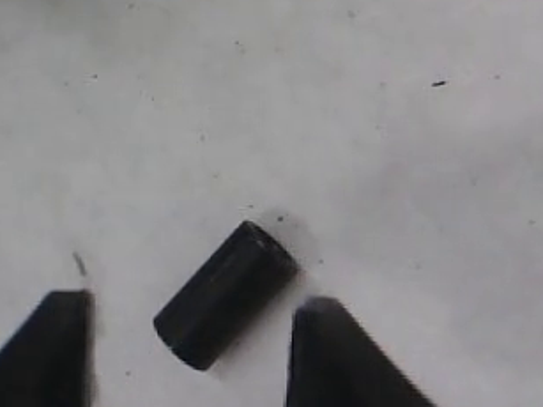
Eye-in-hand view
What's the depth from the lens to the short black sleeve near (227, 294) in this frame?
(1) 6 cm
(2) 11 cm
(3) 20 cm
(3)
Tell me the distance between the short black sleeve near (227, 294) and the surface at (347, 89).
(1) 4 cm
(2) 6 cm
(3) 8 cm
(2)
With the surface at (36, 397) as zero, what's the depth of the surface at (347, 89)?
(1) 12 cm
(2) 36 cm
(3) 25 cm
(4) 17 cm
(1)
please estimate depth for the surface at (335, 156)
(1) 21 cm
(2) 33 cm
(1)
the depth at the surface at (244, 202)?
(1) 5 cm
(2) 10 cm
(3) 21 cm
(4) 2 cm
(3)
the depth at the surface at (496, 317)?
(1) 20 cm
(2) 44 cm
(1)
